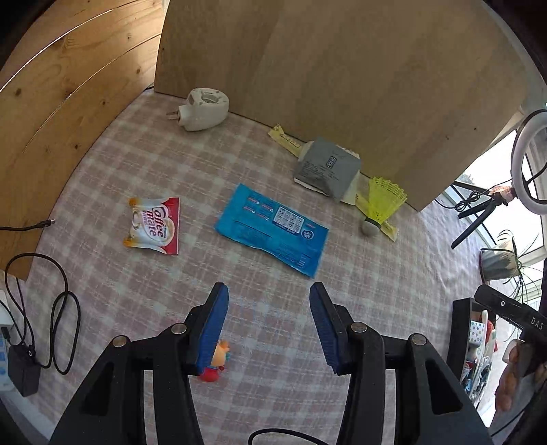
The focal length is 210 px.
### Which border of the frame, right or left, lies nearest the yellow shuttlecock?
Right.

### From the camera's angle, does the yellow shuttlecock head right if it's pushed away from the Coffee mate sachet at column 155, row 226?
Yes.

### To push the Coffee mate sachet at column 155, row 226 off the farther of the photo's left and right edges, which side of it do I poke, right or left?
Left.

### Imagine walking toward the camera from a point far beyond both objects along its line of sight. Which would you reach second, the Coffee mate sachet at column 155, row 226 or the yellow sachet at column 284, row 137?
The Coffee mate sachet.

